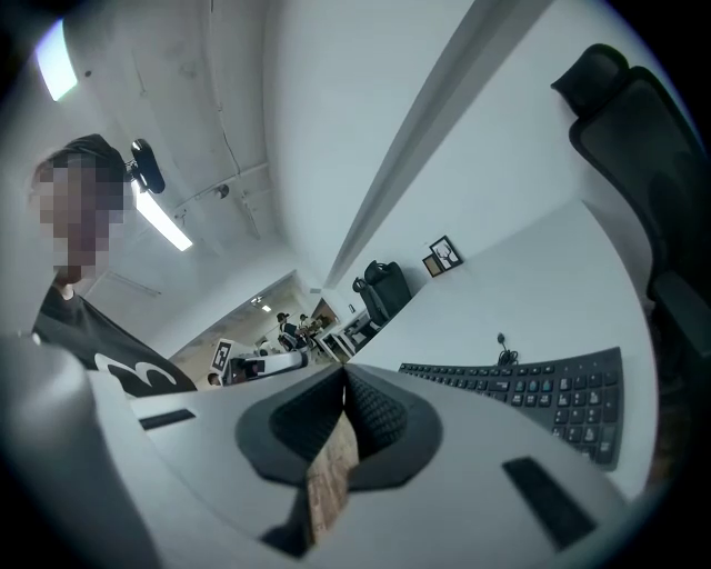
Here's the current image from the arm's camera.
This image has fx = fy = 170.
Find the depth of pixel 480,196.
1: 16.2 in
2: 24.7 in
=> 2
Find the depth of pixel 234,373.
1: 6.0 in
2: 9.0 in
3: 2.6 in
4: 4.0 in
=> 2
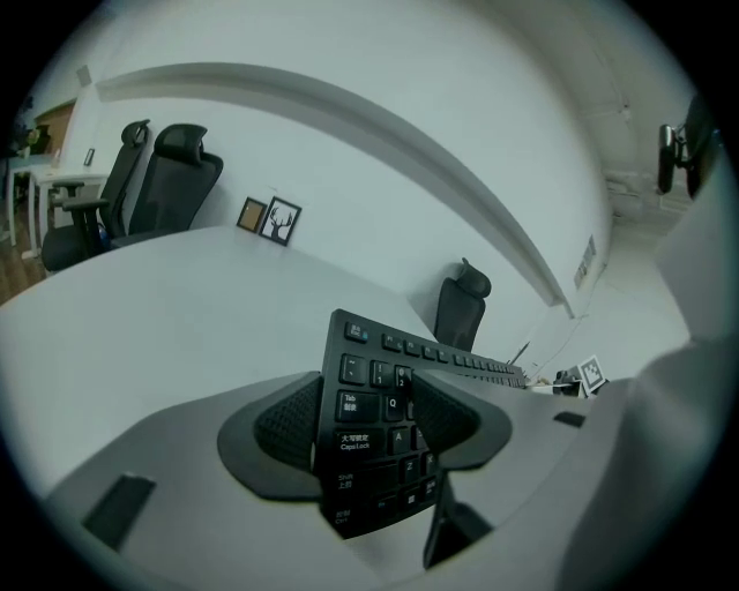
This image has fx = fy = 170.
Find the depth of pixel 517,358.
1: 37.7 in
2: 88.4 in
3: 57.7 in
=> 3
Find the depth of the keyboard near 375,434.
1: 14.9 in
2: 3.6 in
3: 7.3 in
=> 2
